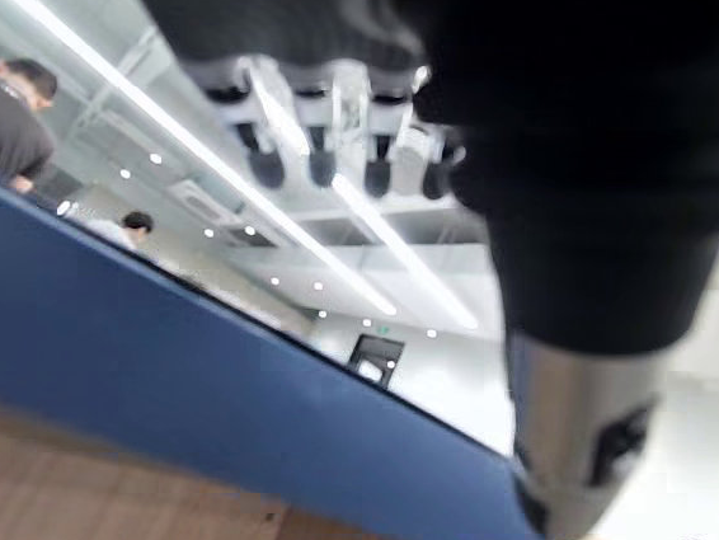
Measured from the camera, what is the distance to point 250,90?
0.100m

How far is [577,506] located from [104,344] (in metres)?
0.098

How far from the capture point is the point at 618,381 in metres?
0.060

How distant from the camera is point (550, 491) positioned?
7.9cm

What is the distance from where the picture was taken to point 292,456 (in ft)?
0.272

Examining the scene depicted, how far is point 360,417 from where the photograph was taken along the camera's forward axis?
9.5 cm

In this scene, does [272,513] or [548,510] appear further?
[272,513]

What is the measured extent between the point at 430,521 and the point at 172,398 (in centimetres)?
7.4

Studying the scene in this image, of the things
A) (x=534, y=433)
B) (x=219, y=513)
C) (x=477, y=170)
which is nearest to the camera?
(x=477, y=170)

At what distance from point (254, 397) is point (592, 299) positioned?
0.216ft

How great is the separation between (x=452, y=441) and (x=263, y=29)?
0.111 meters

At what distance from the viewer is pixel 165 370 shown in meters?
0.073

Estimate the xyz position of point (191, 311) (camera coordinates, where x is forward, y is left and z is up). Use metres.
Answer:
(0.078, 0.034, -0.008)

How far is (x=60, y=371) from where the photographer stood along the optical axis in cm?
6.4

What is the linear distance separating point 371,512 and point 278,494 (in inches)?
1.00

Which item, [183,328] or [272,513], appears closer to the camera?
[183,328]

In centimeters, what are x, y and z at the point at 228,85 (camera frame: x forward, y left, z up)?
(9.1, 3.0, 4.2)

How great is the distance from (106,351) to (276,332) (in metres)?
0.033

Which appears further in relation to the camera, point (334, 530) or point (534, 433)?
point (334, 530)

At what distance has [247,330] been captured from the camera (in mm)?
83

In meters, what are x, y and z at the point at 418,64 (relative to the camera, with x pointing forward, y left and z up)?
(0.079, -0.012, 0.042)

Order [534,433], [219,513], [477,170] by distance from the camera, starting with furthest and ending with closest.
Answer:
[219,513]
[534,433]
[477,170]

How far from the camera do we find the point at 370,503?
0.298 feet
